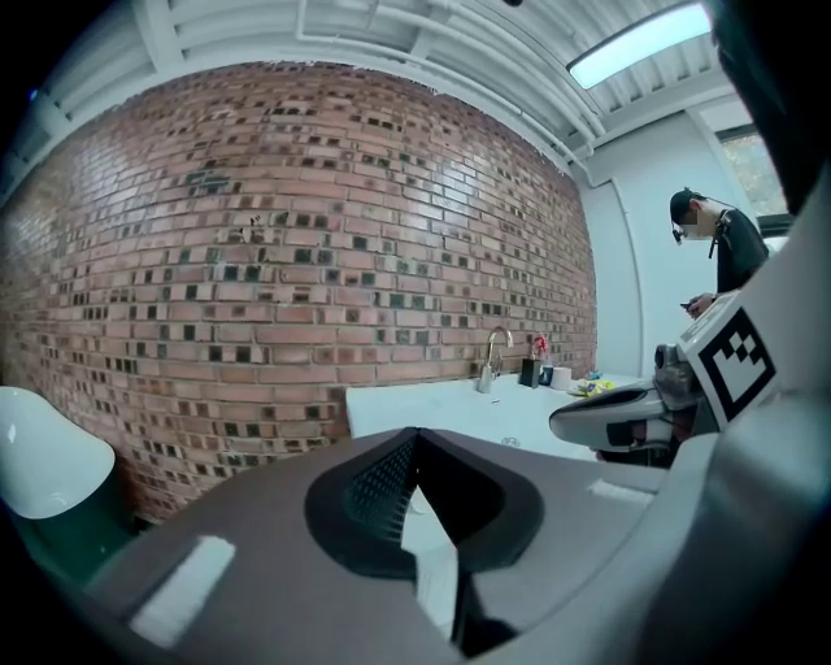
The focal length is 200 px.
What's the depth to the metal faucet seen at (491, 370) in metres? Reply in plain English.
The metal faucet seen at (491, 370) sits about 0.716 meters away.
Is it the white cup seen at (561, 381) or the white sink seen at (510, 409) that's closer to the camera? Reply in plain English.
The white sink is nearer.
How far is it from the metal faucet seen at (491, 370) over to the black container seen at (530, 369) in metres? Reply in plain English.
0.225 meters
